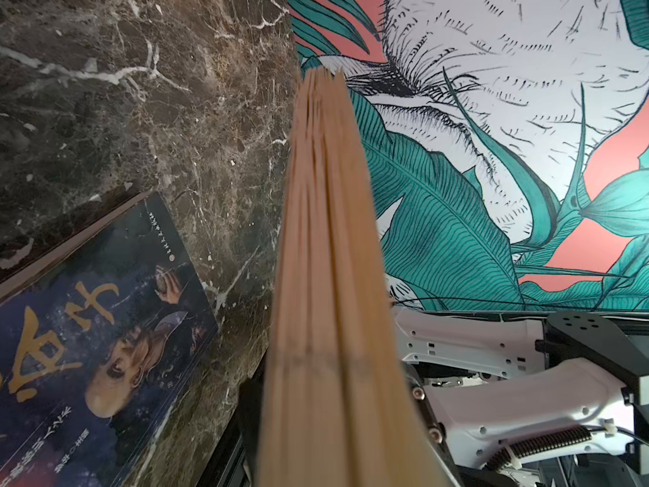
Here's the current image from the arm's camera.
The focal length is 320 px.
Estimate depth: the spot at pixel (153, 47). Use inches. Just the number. 10.8
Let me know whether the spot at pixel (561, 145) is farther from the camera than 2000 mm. nope
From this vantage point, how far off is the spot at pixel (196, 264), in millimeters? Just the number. 319
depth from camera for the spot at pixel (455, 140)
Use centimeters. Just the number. 66.5
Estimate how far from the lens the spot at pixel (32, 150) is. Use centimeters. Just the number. 18.8
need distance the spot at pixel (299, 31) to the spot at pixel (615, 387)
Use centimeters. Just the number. 70.8
